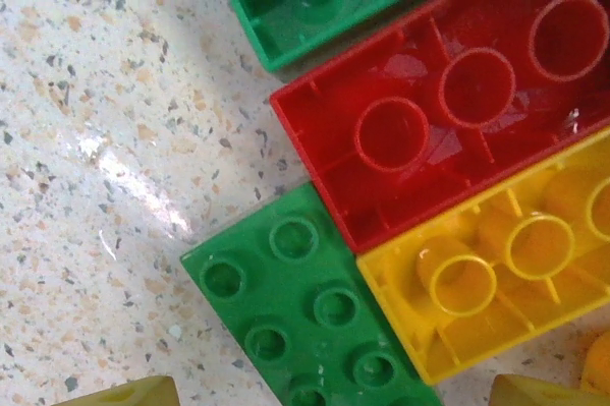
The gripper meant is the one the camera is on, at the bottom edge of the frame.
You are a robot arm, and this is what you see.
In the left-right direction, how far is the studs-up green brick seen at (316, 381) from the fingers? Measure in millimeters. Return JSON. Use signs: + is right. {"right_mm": -4}
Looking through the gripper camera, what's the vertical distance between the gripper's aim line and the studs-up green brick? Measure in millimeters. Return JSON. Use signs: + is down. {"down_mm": -9}
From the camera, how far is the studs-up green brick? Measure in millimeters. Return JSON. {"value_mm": 85}
